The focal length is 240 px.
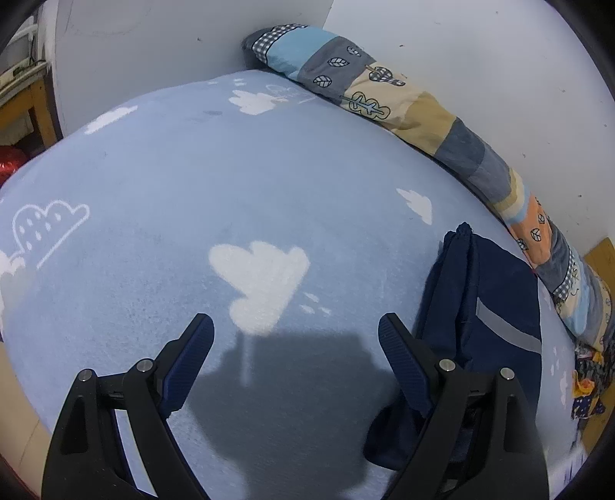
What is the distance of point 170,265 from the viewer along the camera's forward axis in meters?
0.182

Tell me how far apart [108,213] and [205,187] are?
0.112 m

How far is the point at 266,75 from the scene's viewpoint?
53.0 cm

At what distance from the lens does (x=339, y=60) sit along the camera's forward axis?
44.5 cm

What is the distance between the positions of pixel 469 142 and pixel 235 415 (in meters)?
0.662

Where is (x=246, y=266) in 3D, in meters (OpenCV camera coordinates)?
(-0.044, 0.013, 0.204)

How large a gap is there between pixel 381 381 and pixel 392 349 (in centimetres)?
11.2

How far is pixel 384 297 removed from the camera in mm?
228

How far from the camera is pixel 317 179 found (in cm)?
30.5

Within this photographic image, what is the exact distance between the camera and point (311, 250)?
0.235m

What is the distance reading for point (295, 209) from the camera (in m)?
0.261

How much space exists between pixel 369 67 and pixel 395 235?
18.73 inches

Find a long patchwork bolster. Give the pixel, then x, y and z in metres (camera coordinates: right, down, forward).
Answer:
(423,112), at (0.303, -0.335, 0.436)

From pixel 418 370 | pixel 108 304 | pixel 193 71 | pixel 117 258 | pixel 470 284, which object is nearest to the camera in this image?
pixel 418 370

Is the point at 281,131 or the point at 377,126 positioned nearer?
the point at 281,131

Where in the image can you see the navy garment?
(496,300)

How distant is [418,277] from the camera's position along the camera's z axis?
0.257 m

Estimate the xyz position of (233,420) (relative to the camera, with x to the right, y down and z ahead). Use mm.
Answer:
(-45, 119, 132)

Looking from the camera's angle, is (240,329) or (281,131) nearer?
(240,329)
